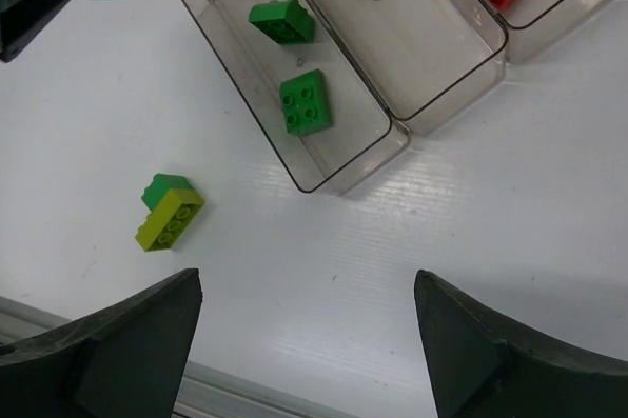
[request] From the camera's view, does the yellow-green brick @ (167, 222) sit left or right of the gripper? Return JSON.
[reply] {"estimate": "left"}
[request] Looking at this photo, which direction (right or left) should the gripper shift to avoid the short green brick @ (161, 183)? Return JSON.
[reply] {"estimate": "right"}
